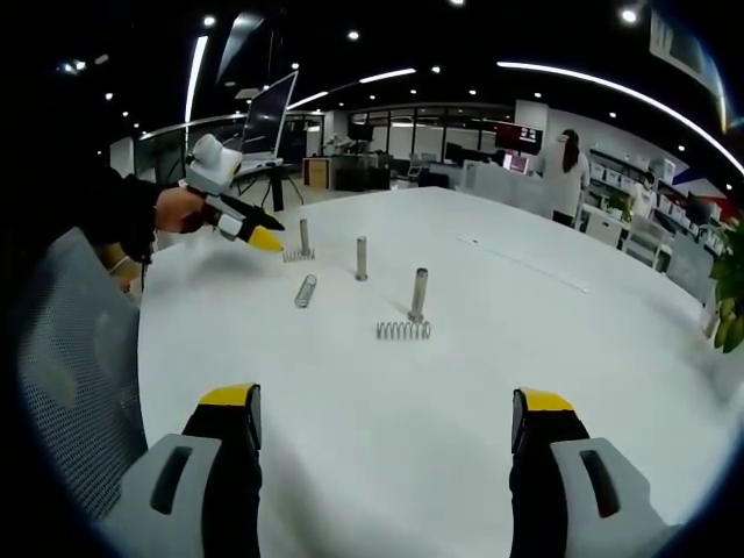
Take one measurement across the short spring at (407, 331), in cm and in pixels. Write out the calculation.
Actual size ≈ 5.4 cm
Edge pixels: (377, 331), (430, 331)
Apparent size = 430 - 377 = 53 px
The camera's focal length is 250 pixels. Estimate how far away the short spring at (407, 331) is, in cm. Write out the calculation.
Distance = focal length × actual size / apparent size = 250 × 5.4 / 53 = 25.5 cm
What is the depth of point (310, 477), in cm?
11.6
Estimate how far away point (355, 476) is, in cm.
12.0
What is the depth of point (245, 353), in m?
0.20
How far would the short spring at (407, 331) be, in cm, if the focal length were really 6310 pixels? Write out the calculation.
Distance = focal length × actual size / apparent size = 6310 × 5.4 / 53 = 642.9 cm
